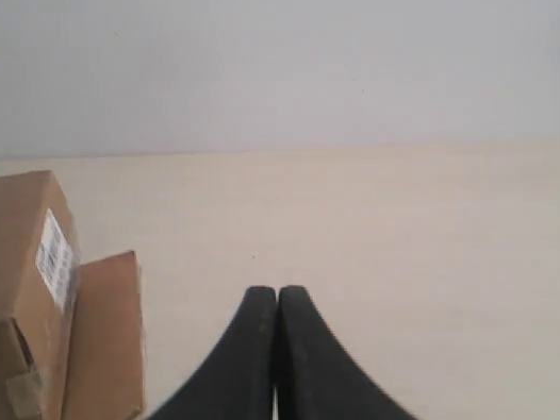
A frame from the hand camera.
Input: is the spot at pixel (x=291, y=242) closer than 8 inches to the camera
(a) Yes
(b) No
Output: b
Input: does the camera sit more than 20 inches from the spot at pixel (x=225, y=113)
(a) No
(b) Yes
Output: b
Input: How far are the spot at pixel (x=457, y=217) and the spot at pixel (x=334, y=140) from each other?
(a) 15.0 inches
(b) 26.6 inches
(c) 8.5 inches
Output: c
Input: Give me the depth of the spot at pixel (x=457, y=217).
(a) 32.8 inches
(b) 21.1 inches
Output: b
